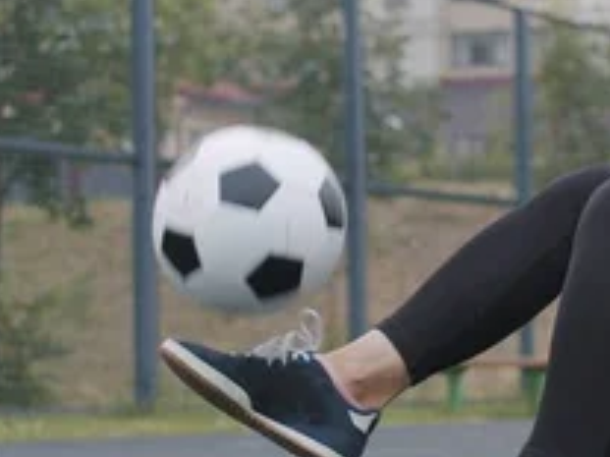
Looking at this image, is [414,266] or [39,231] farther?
[414,266]

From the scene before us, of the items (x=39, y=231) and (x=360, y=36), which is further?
(x=360, y=36)

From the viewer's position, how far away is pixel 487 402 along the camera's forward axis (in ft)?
48.8

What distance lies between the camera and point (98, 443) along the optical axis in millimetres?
10439

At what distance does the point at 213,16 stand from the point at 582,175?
1042 centimetres

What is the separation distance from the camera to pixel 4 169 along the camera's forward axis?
11.8 m

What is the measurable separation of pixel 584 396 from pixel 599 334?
0.27ft

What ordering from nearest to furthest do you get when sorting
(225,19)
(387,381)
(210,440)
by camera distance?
(387,381)
(210,440)
(225,19)

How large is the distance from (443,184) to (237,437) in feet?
14.9

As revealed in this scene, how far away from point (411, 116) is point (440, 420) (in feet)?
7.91

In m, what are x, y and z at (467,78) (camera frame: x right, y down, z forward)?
(1.06, -0.98, 16.18)

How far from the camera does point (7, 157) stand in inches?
466

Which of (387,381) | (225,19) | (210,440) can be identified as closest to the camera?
(387,381)

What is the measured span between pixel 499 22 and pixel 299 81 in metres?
2.69

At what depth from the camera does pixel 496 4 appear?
15735 millimetres

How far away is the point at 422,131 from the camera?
14977 mm

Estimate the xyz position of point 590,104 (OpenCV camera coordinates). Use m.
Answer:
(1.92, -0.83, 16.60)

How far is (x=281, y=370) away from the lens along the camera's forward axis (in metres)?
3.47

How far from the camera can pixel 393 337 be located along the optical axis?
3.48 meters

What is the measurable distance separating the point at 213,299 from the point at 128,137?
28.0 feet

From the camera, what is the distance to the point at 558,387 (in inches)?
128

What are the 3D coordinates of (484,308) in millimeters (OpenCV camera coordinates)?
(250, 111, 3442)
